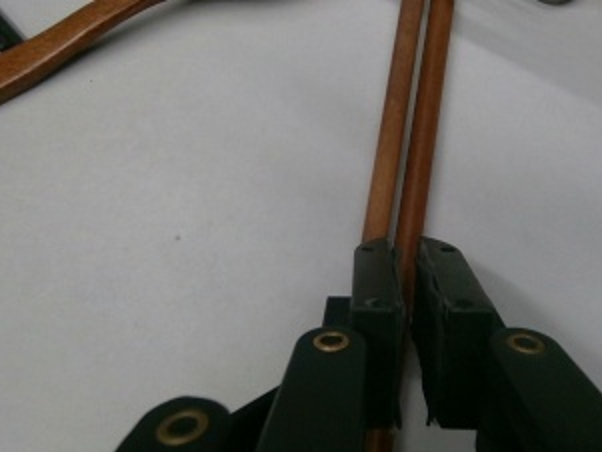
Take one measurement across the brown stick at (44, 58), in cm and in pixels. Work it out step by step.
Actual span ~ 1.2 cm
Endpoints: (34, 38), (51, 72)
Apparent span = sqrt((51 - 34)**2 + (72 - 38)**2) = 38 px
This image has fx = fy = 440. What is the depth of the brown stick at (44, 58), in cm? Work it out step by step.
Distance = focal length * actual span / apparent span = 440 * 1.2 / 38 = 13.9 cm
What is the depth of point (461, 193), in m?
0.126
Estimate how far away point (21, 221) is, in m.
0.124
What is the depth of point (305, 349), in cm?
6.6
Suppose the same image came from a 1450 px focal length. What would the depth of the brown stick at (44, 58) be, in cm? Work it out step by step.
Distance = focal length * actual span / apparent span = 1450 * 1.2 / 38 = 45.8 cm
